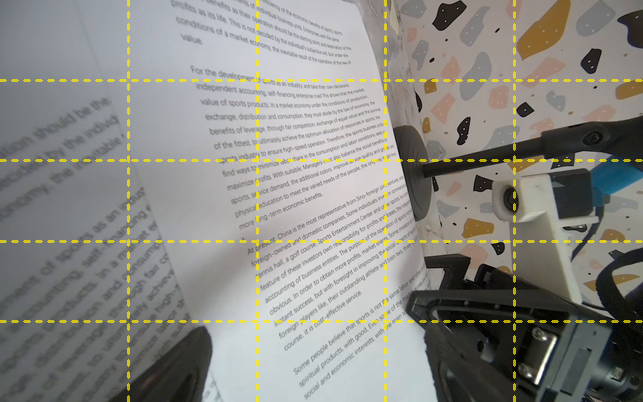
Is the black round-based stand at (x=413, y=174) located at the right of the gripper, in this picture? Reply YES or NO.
YES
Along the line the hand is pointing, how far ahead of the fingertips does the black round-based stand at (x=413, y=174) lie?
18.6cm
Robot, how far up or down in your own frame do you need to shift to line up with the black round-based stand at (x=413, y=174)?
0.8cm up
